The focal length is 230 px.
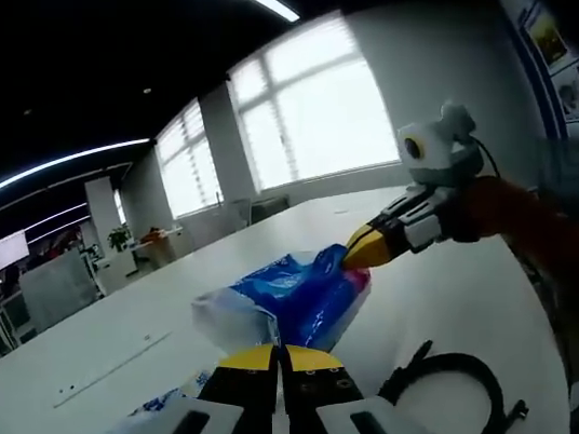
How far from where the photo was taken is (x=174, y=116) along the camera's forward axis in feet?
11.297

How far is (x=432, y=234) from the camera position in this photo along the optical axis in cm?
17.3

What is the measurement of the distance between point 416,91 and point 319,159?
4.120 feet

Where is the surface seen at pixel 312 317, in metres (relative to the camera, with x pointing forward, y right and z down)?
(0.135, 0.015, 0.064)

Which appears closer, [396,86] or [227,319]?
[227,319]

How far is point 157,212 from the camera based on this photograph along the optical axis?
4585 mm

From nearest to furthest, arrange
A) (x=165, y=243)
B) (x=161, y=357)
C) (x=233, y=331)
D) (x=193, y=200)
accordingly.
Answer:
(x=233, y=331) → (x=161, y=357) → (x=165, y=243) → (x=193, y=200)

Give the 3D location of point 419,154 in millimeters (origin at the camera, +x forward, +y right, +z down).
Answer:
(192, 126, -63)

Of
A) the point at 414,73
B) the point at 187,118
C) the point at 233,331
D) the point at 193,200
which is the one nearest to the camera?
the point at 233,331

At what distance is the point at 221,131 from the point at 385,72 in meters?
2.171

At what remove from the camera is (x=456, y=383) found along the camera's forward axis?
0.397ft

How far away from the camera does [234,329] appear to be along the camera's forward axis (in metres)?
0.125

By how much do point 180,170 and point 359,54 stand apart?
3401 mm

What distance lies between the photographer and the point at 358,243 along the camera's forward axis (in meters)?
0.201

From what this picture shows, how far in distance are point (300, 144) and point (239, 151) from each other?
2.800 ft

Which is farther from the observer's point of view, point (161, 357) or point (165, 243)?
point (165, 243)

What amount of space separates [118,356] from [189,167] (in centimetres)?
381.0

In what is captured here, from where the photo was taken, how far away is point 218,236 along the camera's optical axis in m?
1.451

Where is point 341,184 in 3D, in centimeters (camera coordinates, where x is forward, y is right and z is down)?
(229.5, 53.4, -34.2)

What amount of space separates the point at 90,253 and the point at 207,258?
533.2 centimetres

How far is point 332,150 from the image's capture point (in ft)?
7.476

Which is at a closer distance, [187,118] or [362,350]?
[362,350]

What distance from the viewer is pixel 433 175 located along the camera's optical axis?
0.188 m
